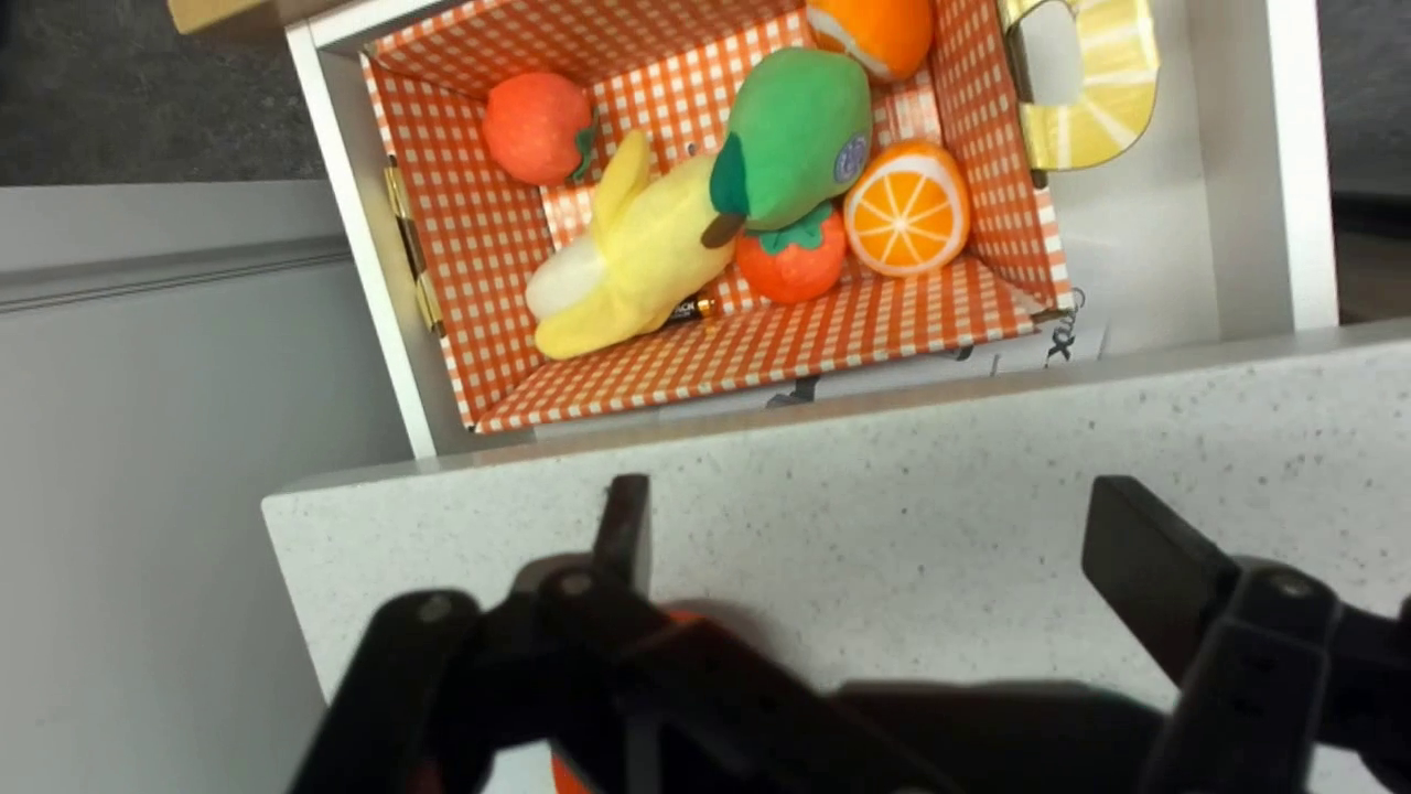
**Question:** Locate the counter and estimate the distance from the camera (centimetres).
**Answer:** [904, 441], 26.5 centimetres

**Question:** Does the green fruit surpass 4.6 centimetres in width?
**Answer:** yes

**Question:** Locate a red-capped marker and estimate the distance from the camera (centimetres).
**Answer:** not found

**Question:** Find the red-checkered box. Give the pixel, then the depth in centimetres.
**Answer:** [463, 277], 39.4 centimetres

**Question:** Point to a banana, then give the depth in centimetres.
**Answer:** [638, 260], 38.5 centimetres

